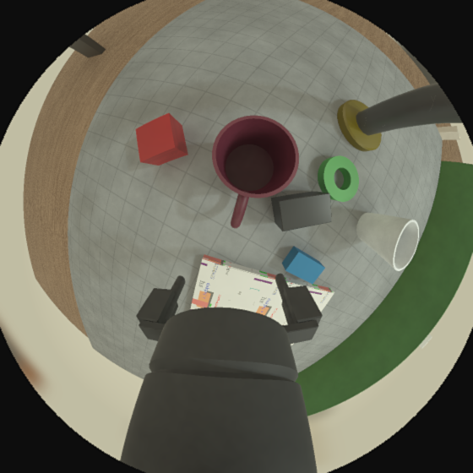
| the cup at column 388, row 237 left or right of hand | Right. |
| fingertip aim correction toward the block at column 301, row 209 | Right: 8.0 centimetres; up: 5.6 centimetres. |
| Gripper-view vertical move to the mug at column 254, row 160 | Up. |
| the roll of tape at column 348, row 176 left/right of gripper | Right. |
